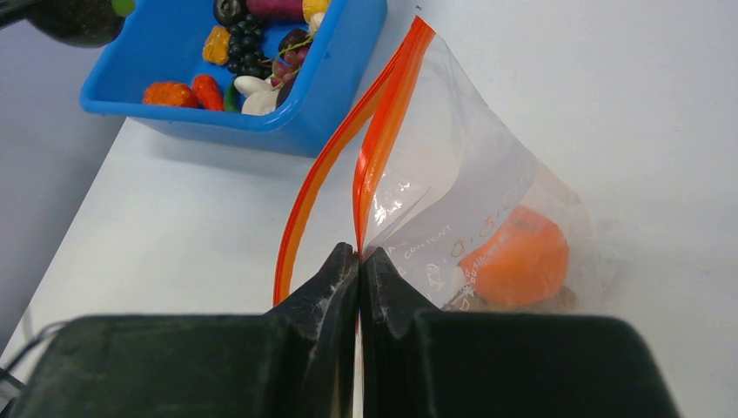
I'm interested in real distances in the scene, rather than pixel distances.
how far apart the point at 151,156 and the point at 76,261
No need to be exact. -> ~8 in.
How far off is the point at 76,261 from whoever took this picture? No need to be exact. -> ~23 in.
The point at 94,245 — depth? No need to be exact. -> ~23 in.
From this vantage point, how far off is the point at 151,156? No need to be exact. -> ~24 in.
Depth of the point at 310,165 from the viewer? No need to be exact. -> ~19 in.
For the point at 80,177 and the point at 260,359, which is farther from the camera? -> The point at 80,177.
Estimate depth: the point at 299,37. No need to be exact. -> ~20 in.
